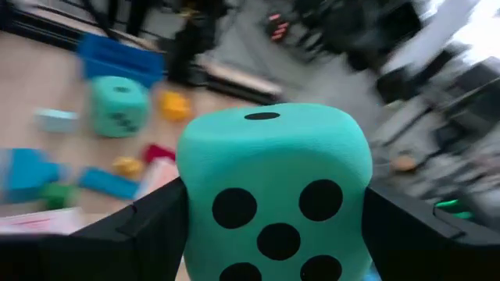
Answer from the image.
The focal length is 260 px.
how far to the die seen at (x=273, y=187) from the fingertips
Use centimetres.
2.3 centimetres
